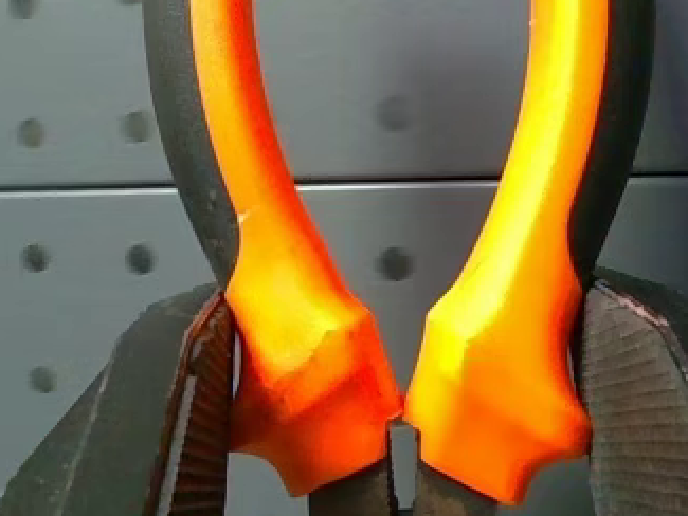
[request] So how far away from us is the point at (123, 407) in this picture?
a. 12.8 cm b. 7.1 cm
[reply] b
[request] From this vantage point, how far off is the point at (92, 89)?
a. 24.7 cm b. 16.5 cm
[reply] b
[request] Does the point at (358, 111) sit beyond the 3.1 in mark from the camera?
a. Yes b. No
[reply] a
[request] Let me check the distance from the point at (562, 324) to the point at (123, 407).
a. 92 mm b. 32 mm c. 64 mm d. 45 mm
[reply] d
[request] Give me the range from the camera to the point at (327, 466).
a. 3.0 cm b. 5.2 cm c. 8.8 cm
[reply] c
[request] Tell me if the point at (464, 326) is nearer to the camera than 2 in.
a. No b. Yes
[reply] a
